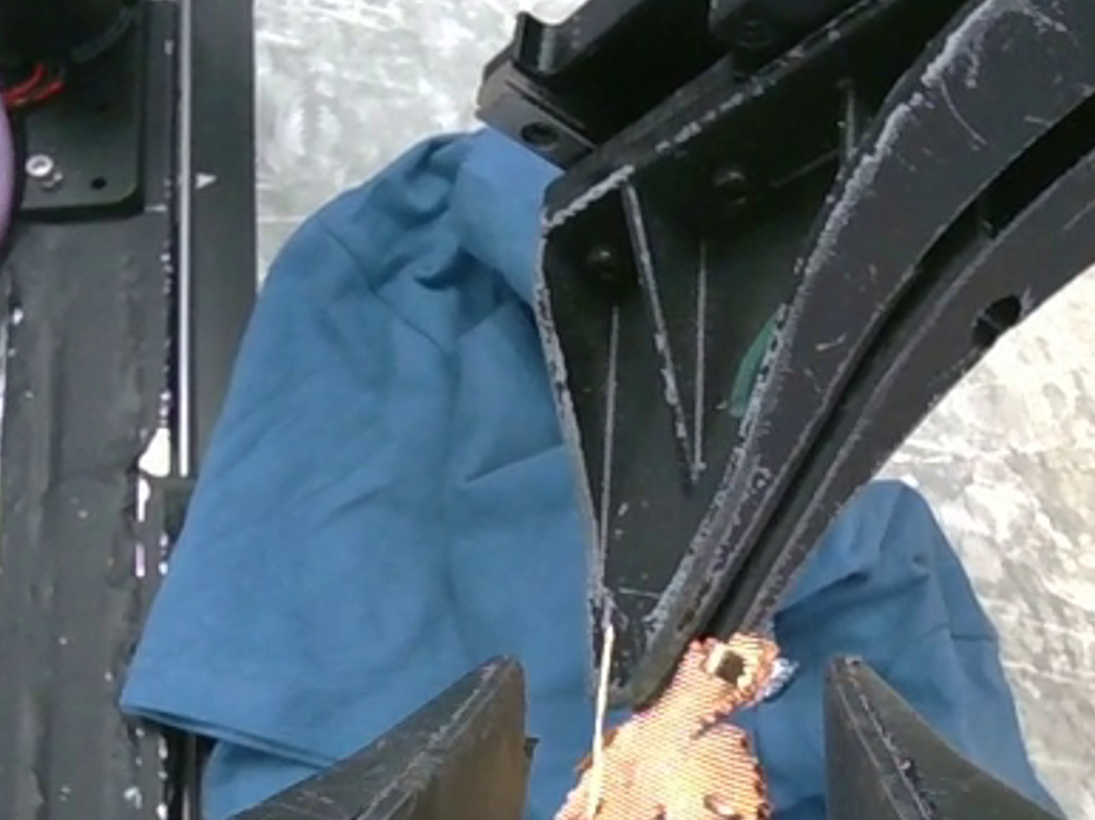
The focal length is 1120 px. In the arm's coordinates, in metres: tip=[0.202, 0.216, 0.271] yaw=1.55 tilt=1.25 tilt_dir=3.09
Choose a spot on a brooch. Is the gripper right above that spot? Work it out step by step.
Brooch: at (662, 795)
Where the gripper would land: (666, 706)
Offset right in the picture ≈ -0.001 m
Offset up in the picture ≈ -0.014 m
Picture right, in the arm's axes = (cos(yaw), sin(yaw)) = (cos(1.55), sin(1.55)) = (0.021, 1.000)
Picture up, in the arm's axes = (-sin(yaw), cos(yaw)) = (-1.000, 0.021)
Move = offset right · picture right + offset up · picture up = -0.001 · (0.021, 1.000) + (-0.014) · (-1.000, 0.021) = (0.014, -0.001) m
Goal = tip + move = (0.202, 0.216) + (0.014, -0.001) = (0.216, 0.215) m
Length of the move = √(0.014² + (-0.001)²) = 0.014 m
Lined up (within 0.02 m)? 0.014 < 0.02, so yes
